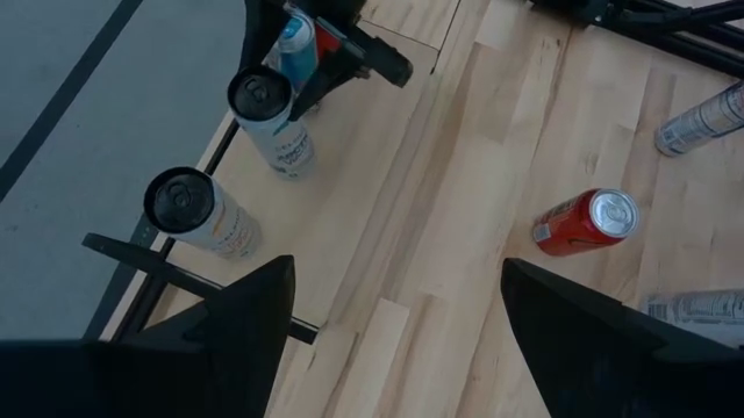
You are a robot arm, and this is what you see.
[request] If air were blown at the white can at x=192, y=210 from the photo's middle outward, which way would the white can at x=192, y=210 be pushed, left or right?
[reply] left
[request] A curtain is raised over the photo from its bottom edge. Which of the blue can at x=298, y=50 or the white can at x=192, y=210 gets covered first?
[reply] the white can
